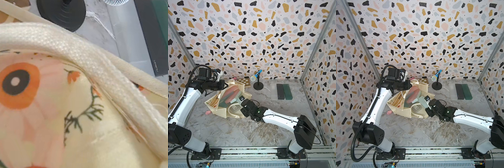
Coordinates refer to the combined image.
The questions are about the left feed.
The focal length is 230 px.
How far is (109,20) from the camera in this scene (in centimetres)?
55.9

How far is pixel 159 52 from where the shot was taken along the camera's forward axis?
60.6 centimetres

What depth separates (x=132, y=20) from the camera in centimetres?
60.6

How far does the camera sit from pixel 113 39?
0.55m

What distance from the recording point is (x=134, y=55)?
578 millimetres
